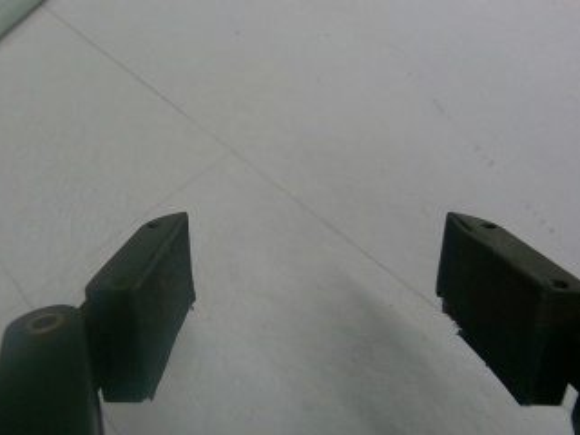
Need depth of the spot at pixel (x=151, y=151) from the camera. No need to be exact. Estimated at 170 millimetres.
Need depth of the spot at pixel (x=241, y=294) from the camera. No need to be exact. Estimated at 137 millimetres.
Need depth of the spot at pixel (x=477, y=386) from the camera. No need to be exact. Estimated at 123 millimetres.
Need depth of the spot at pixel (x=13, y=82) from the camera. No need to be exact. Estimated at 192 millimetres.
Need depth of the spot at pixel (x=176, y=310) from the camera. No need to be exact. Estimated at 88 millimetres.
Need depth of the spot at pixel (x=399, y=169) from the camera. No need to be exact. Estimated at 169 millimetres.
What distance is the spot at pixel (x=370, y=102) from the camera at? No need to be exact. The depth is 191 millimetres.
